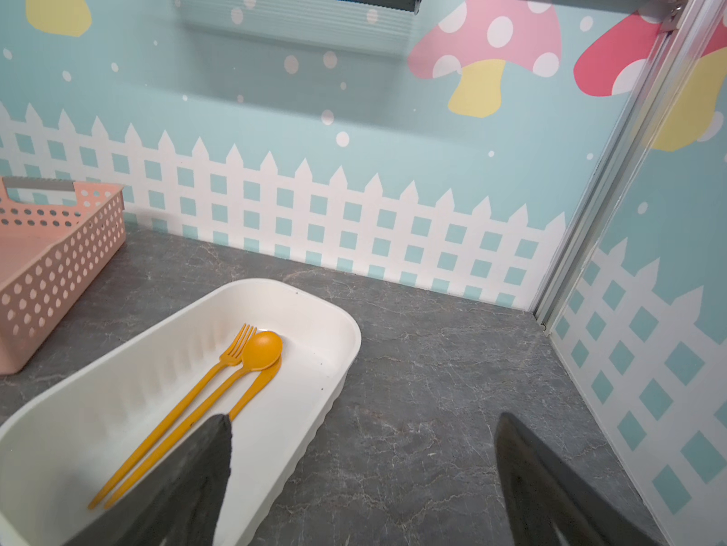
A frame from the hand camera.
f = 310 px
- point (376,103) distance to camera: 17.7in
- the slim orange plastic utensils at (236,373) distance to camera: 12.2in
- the white rounded plastic tub at (297,401) distance to camera: 12.0in
- point (262,318) distance to camera: 14.3in
- point (266,447) distance to camera: 10.3in
- point (12,198) distance to camera: 17.3in
- measured distance the slim orange plastic utensils at (236,373) to the white rounded plastic tub at (297,401): 2.7in
- distance from camera to point (158,357): 10.7in
